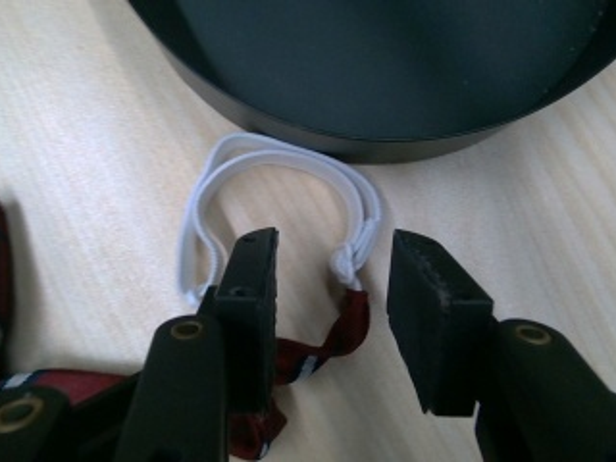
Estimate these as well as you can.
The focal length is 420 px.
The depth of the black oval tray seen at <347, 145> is 0.105 meters.
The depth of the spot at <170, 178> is 0.124 meters.
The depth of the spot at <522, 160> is 0.130 meters.
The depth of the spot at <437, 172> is 0.129 meters.
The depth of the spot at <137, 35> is 0.125 meters.
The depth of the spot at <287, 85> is 0.125 meters.
